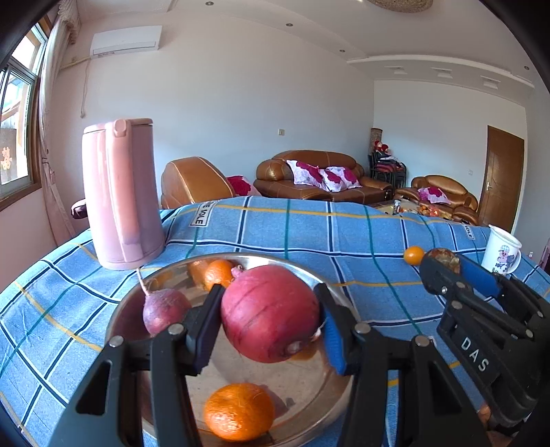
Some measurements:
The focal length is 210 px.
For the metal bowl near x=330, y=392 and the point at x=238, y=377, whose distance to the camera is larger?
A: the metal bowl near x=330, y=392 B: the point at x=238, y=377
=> B
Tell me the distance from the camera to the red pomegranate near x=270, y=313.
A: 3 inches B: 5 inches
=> A
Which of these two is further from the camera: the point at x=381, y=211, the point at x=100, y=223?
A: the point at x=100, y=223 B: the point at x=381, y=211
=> B
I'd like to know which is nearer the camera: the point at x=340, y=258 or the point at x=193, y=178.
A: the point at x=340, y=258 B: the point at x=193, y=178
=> A
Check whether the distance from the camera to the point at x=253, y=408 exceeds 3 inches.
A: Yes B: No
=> A
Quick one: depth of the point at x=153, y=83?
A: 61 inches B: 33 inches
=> A
